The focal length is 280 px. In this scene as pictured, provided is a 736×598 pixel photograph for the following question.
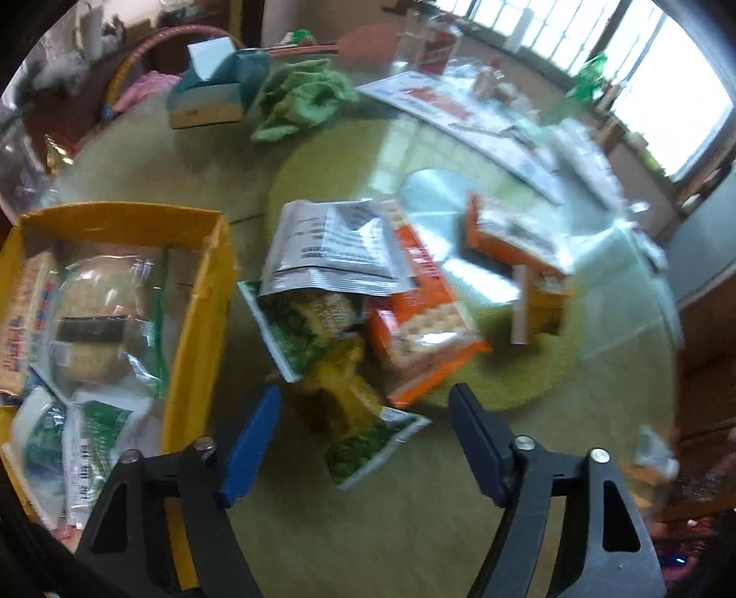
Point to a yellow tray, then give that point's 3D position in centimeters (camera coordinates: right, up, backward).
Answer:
(203, 294), at (-6.3, 0.7, -9.9)

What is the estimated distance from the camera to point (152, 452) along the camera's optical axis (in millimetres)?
89

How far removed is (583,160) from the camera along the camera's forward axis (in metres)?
0.336

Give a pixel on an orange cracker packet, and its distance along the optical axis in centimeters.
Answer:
(422, 323), 14.7 centimeters

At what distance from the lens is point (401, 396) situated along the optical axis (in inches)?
5.42

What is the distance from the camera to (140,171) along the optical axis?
0.592ft

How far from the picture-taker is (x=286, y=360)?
0.125 metres

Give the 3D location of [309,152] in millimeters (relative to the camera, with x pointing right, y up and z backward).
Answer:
(-50, 144, -227)

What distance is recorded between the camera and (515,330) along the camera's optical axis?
0.560 feet

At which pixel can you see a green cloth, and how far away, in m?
[303, 96], 0.209 m

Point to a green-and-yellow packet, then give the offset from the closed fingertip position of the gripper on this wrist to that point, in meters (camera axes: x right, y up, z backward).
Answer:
(364, 415), offset (0.000, -0.010, 0.013)

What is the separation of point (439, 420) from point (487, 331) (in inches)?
2.80

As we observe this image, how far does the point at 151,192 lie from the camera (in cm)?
17.6

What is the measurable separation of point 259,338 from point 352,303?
0.242 feet

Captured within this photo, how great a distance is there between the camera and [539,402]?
19.6cm

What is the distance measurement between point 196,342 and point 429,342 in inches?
4.31

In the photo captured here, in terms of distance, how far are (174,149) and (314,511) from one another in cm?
32.3

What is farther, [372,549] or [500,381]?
[500,381]

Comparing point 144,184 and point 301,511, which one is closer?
point 301,511

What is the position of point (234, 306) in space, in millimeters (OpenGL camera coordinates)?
(-86, 3, -175)

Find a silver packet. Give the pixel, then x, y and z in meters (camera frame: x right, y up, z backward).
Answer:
[335,249], at (-0.014, 0.029, -0.131)

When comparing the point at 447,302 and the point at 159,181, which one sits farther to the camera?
the point at 159,181

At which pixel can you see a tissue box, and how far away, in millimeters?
[216, 92], 182 millimeters
